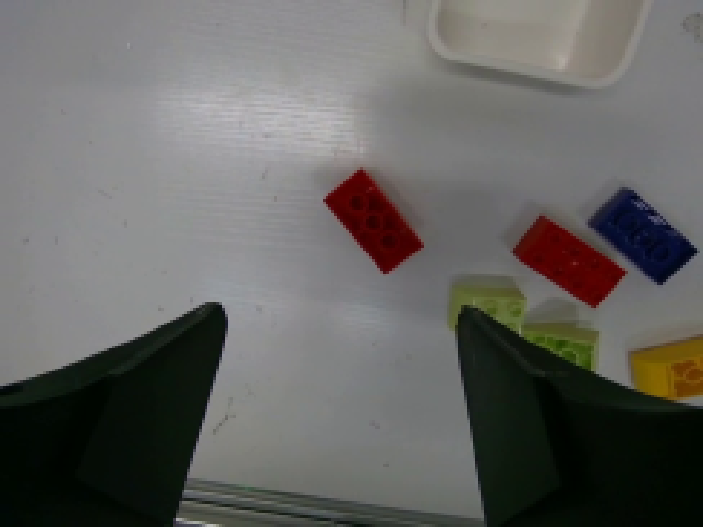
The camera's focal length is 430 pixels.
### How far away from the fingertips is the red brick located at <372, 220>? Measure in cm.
13.4 cm

